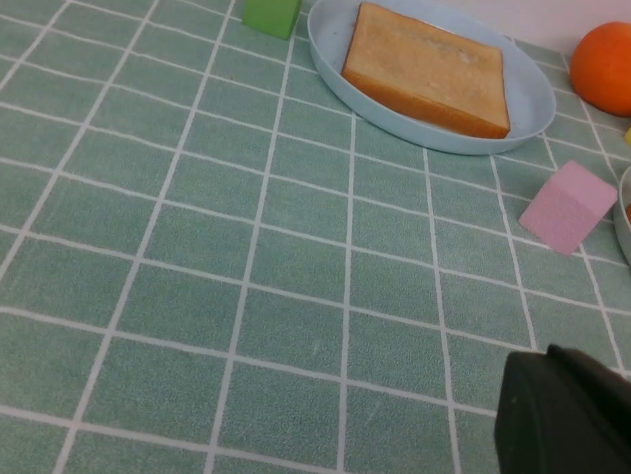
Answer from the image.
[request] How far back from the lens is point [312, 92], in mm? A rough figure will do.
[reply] approx. 424 millimetres
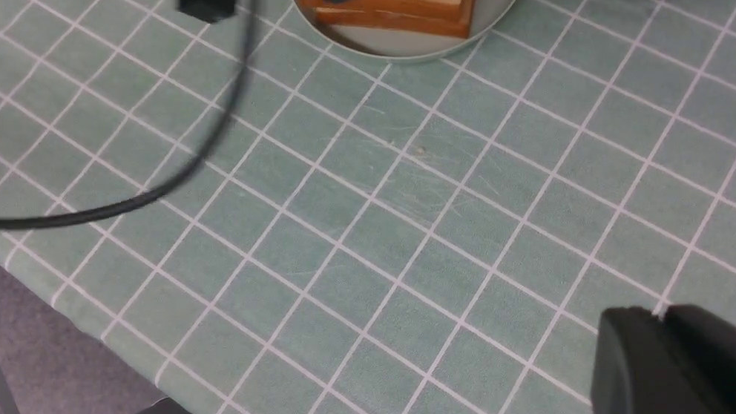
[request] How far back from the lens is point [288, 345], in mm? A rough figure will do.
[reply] approx. 437 millimetres
